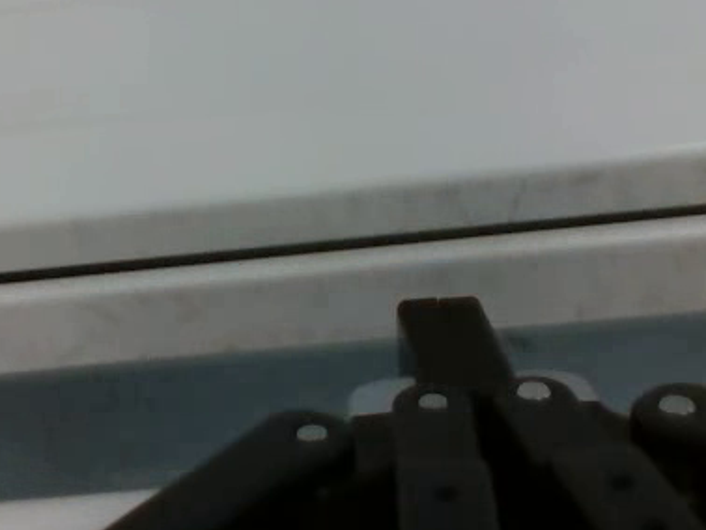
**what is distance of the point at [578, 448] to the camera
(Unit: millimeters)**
130 millimeters

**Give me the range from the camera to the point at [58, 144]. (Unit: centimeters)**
20.5 centimeters

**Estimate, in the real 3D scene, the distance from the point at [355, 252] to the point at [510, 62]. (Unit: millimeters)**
44 millimeters

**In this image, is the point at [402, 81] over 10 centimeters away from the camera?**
yes

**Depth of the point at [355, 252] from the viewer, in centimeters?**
20.1 centimeters

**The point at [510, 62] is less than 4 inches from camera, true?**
no

